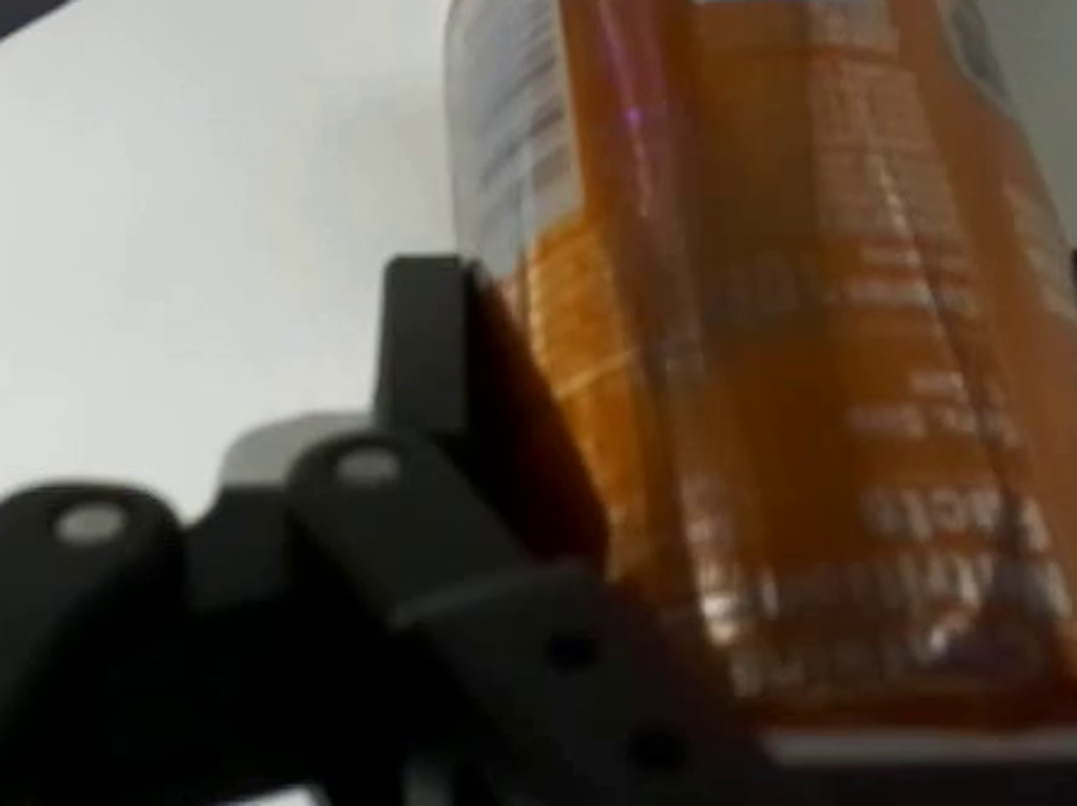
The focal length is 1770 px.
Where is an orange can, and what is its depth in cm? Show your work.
Location: (759, 104)
Edges: (514, 390), (1058, 229)
Apparent span = √((1058 − 514)² + (390 − 229)²) = 567 px
Physical span ≈ 4.9 cm
Depth = focal length × physical span ÷ apparent span = 1770 × 4.9 ÷ 567 = 15.3 cm
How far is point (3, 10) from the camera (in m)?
0.186
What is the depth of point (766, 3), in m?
0.154
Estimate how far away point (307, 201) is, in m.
0.204
